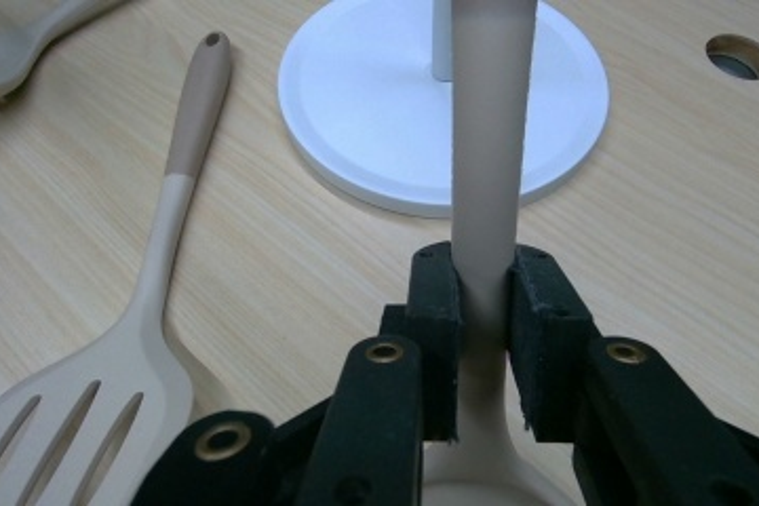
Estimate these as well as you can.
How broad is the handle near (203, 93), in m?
0.024 metres
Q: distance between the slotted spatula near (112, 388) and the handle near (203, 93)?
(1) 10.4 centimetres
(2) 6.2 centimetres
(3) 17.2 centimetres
(3) 17.2 centimetres
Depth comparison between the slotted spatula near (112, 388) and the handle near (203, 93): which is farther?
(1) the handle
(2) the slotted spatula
(1) the handle
